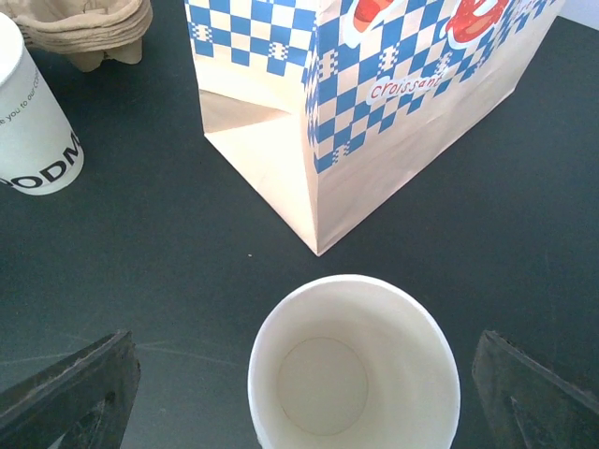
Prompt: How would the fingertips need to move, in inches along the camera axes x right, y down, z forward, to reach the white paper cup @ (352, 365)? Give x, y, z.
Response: (1.4, 2.5, 6.1)

